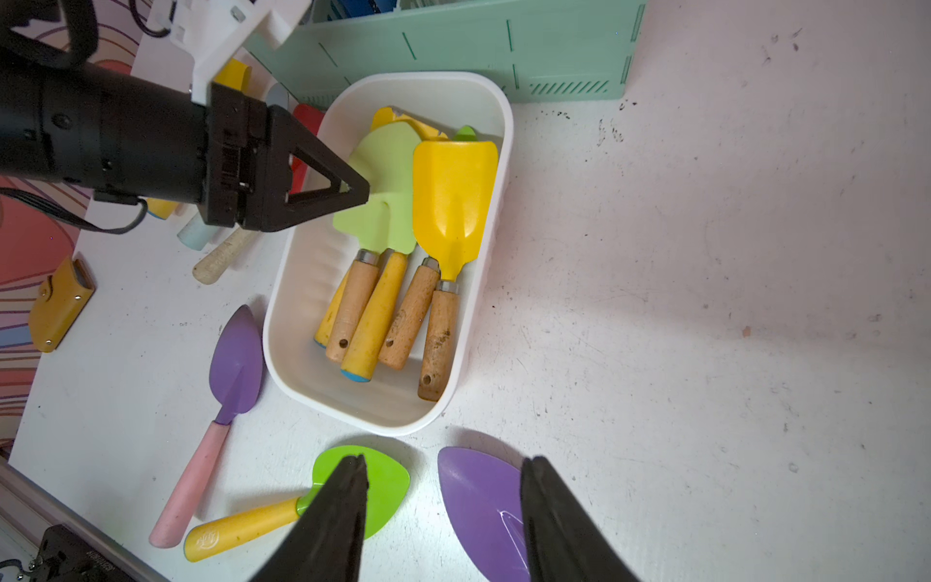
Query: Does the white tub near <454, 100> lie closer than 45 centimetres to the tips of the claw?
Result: yes
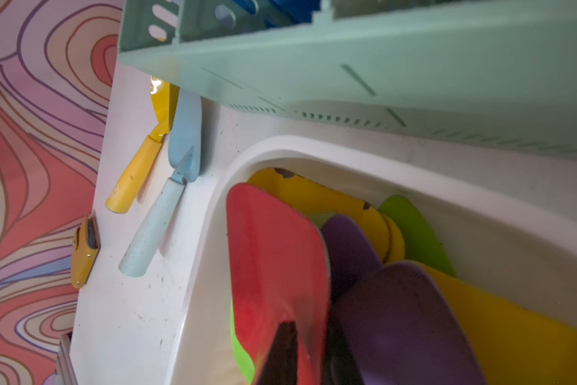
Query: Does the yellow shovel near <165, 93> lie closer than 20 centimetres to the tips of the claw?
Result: no
